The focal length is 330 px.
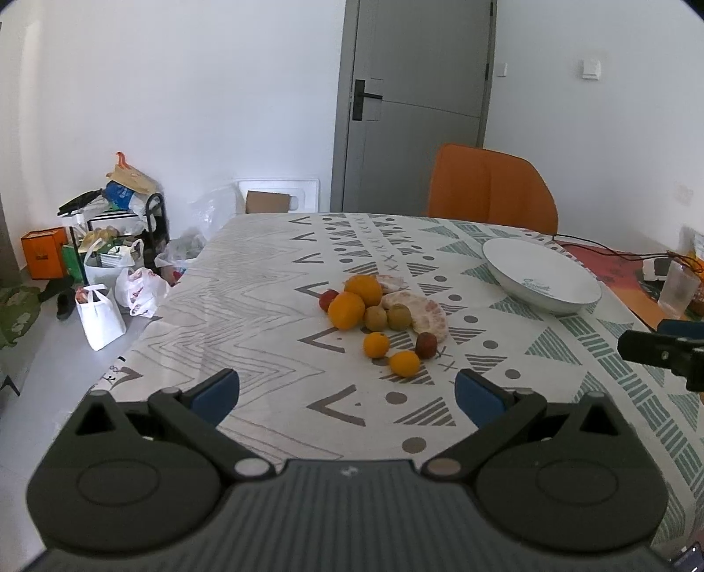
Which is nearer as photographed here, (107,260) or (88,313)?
(88,313)

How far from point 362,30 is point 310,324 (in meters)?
1.77

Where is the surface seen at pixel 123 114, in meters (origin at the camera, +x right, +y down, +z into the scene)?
(-1.336, -1.066, 1.372)

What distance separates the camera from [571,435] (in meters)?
0.06

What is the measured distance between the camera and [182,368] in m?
0.27

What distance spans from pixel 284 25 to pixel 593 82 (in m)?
1.52

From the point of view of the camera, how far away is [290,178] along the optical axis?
1754 mm

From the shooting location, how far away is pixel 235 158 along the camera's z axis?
1650mm

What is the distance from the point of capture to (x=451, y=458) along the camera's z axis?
0.205ft

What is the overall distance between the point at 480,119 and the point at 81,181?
2.56 meters

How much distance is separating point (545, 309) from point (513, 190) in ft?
2.24

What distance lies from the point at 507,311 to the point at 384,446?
10.32 inches

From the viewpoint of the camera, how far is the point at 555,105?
1.07 m

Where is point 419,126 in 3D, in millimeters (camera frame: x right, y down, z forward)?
(396, -959, 1671)

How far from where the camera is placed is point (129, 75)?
1.26 metres

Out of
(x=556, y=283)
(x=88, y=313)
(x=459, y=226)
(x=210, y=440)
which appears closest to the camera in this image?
(x=210, y=440)

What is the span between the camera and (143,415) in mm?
78

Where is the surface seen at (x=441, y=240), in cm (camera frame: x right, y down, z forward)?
(16.5, -9.8, 57.2)

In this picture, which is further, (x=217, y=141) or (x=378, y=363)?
(x=217, y=141)

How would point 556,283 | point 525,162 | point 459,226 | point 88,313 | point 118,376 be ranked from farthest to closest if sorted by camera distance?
1. point 88,313
2. point 525,162
3. point 459,226
4. point 556,283
5. point 118,376

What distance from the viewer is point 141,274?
135.0 cm

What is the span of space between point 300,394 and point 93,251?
177.7cm

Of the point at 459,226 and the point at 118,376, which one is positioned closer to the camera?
the point at 118,376
